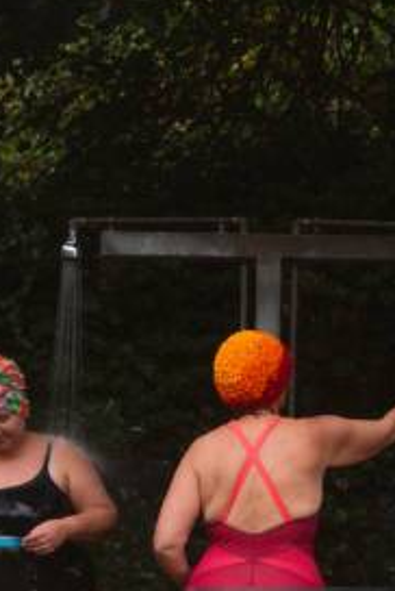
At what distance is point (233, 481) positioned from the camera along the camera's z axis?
530 cm

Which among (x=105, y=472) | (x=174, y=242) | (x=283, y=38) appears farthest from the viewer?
(x=283, y=38)

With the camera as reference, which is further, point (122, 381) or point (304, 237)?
point (122, 381)

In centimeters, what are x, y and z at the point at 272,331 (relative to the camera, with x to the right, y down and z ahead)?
(25, 12, 577)

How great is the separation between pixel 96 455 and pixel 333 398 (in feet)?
3.80

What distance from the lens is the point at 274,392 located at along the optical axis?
5.40 m

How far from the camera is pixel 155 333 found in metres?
7.39

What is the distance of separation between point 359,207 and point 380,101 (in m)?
1.19

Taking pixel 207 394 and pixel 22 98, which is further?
pixel 22 98

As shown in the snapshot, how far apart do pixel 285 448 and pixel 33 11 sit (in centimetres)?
251

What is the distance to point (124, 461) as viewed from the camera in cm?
697

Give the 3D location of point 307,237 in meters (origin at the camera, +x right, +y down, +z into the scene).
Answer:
(0.36, -0.19, 5.76)

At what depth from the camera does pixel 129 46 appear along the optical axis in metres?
9.03

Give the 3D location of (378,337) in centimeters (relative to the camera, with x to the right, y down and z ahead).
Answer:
(78, 18, 747)

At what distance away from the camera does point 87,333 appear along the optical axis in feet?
24.2

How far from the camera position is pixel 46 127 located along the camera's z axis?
9006 mm

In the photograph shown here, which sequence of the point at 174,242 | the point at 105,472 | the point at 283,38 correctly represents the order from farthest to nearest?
the point at 283,38 → the point at 105,472 → the point at 174,242

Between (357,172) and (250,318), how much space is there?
1.36 metres

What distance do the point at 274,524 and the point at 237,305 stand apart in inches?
89.2

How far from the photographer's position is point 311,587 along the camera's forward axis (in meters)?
5.34

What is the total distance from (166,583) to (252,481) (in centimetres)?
153

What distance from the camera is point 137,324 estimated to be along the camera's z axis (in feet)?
24.6

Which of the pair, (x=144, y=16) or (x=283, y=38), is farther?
(x=283, y=38)
